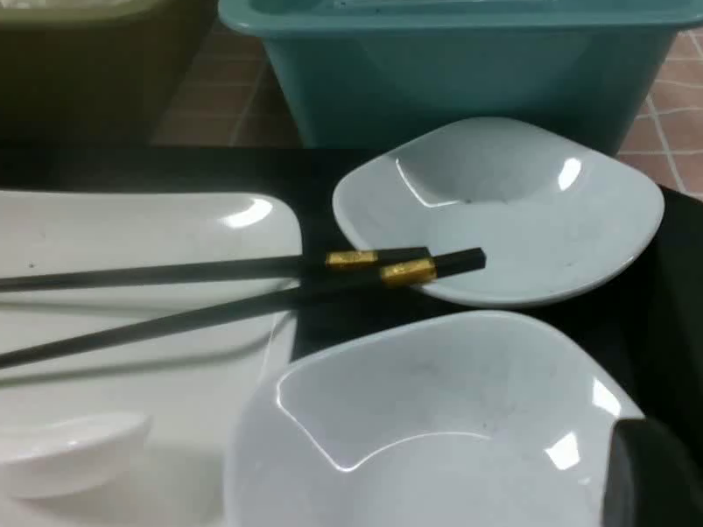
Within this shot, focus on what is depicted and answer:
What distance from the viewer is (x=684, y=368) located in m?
0.261

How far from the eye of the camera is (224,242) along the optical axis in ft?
1.185

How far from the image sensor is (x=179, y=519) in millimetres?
254

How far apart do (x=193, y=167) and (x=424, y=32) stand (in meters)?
0.137

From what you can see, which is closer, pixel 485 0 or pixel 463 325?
pixel 463 325

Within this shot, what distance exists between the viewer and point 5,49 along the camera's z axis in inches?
15.39

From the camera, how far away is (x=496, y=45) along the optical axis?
14.20 inches

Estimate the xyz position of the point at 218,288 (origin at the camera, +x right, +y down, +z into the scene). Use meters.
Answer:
(-0.056, 0.011, 0.342)

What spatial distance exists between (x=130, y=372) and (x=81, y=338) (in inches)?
1.16

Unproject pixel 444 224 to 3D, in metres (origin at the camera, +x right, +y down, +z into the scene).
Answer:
(0.044, -0.018, 0.372)

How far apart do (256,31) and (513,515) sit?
235 mm

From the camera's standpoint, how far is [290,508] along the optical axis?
0.808 ft

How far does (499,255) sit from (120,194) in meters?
0.181

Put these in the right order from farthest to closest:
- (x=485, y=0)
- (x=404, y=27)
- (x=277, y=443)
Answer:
(x=485, y=0) > (x=404, y=27) > (x=277, y=443)

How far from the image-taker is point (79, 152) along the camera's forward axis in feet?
1.403

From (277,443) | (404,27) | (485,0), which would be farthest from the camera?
(485,0)

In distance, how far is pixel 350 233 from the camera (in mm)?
338

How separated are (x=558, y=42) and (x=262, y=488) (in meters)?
0.238

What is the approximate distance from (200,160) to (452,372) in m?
0.200

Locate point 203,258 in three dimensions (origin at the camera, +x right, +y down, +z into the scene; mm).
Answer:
(-64, -2, 355)

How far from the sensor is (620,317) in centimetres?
31.4

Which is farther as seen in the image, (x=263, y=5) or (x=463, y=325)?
(x=263, y=5)

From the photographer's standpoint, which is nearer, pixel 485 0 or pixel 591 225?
pixel 591 225
